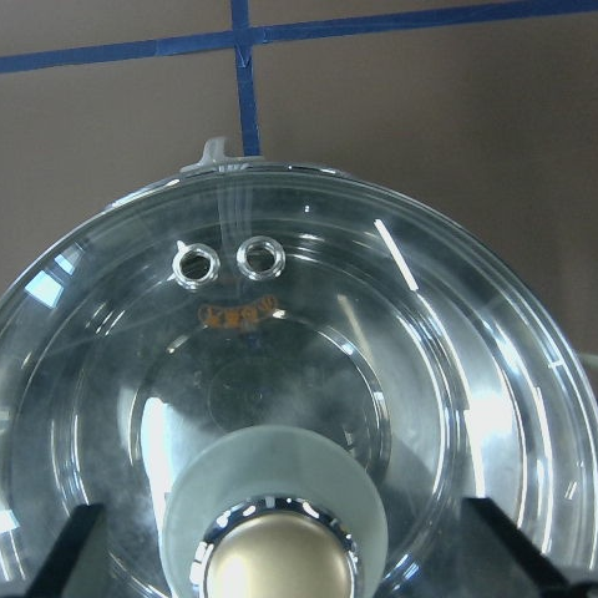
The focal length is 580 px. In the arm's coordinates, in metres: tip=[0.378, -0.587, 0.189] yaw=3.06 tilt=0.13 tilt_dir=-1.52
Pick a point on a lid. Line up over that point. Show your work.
Lid: at (128, 389)
Going straight down, the gripper lands at: (279, 511)
Error right in the image: about -0.067 m
Error up in the image: about 0.021 m
Image right, in the arm's axes = (cos(yaw), sin(yaw)) = (cos(3.06), sin(3.06)) = (-0.997, 0.082)
Image up, in the arm's axes = (-sin(yaw), cos(yaw)) = (-0.082, -0.997)
Move = error right * image right + error up * image up = -0.067 * (-0.997, 0.082) + 0.021 * (-0.082, -0.997) = (0.065, -0.026) m
Goal = tip + move = (0.378, -0.587) + (0.065, -0.026) = (0.443, -0.613) m
Length of the move = sqrt(0.065^2 + (-0.026)^2) = 0.070 m
Lined up before the move (within 0.02 m)? 0.070 >= 0.02, so no
